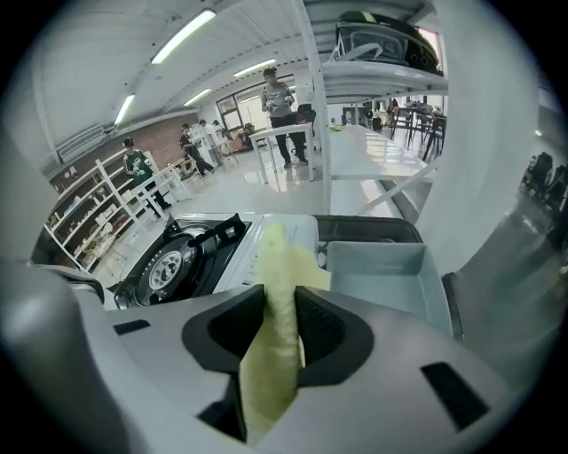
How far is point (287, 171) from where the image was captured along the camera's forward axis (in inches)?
90.84

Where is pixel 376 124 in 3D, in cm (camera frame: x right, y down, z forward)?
(311.0, -314.7, 317.9)

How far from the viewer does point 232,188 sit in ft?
7.58

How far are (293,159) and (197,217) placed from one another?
2.71 meters

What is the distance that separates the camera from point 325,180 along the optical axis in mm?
509

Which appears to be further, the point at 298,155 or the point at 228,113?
the point at 228,113

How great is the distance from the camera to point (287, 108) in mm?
1778

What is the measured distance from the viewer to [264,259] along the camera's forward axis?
12.1 centimetres

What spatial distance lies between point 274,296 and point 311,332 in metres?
0.04

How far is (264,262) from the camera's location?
4.70 inches

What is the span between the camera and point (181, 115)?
327.9cm

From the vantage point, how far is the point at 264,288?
0.10 meters

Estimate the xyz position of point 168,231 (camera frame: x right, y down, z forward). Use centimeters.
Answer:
(-22.9, 2.0, 22.6)

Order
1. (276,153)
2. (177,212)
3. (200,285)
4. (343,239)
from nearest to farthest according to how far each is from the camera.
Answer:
(200,285) → (343,239) → (177,212) → (276,153)

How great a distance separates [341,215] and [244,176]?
105.86 inches

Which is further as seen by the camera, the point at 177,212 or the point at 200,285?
the point at 177,212

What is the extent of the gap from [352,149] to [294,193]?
3.295 ft

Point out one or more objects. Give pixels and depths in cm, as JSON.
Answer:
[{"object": "cloth", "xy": [275, 301], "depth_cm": 10.0}, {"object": "stove", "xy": [178, 261], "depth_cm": 16.4}]
